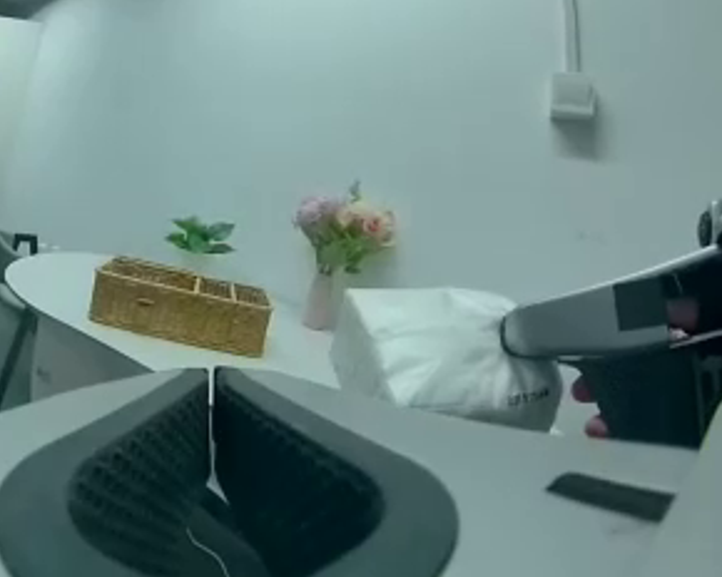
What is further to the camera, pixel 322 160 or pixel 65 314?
pixel 322 160

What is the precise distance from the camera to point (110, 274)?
530mm

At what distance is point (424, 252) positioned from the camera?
3.079ft

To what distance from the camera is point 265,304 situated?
706 millimetres

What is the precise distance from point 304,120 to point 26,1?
3.395 meters

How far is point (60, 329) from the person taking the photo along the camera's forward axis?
19.69 inches

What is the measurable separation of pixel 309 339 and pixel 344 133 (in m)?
0.547

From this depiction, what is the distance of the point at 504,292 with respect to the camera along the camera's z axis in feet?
2.915

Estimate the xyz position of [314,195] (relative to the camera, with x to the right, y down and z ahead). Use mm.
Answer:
(-117, -252, 1018)

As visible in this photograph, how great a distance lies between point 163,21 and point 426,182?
4.435ft

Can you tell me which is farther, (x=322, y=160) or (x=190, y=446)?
(x=322, y=160)

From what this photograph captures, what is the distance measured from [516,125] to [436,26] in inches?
13.09

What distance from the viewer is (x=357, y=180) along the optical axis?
0.975m

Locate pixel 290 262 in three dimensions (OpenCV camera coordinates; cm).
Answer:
(-19.3, -7.0, 105.6)

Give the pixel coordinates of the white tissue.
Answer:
(436, 346)

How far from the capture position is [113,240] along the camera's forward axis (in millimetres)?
1348

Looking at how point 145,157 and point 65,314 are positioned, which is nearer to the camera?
point 65,314

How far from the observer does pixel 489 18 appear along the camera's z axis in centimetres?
83.0
